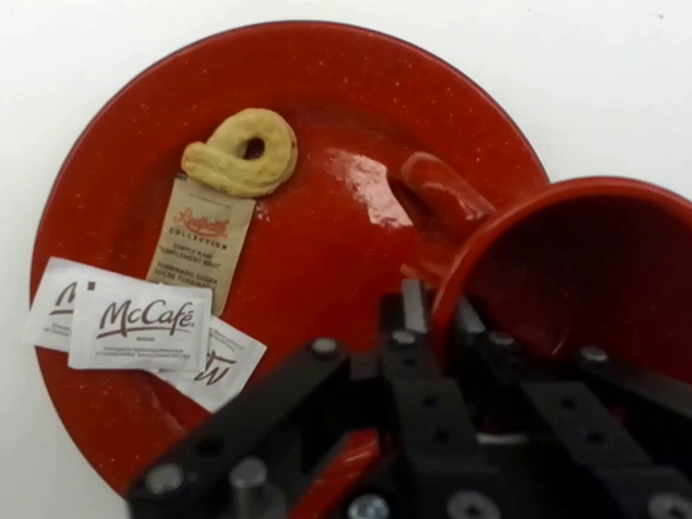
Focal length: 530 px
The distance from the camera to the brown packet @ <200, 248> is 0.264 meters.
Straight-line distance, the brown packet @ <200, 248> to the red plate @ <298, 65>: 0.101 meters.
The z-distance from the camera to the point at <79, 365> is 0.243 meters.
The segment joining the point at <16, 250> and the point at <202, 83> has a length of 0.128 meters.
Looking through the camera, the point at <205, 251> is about 0.264 meters away.
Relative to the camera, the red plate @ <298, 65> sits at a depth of 0.250 meters.
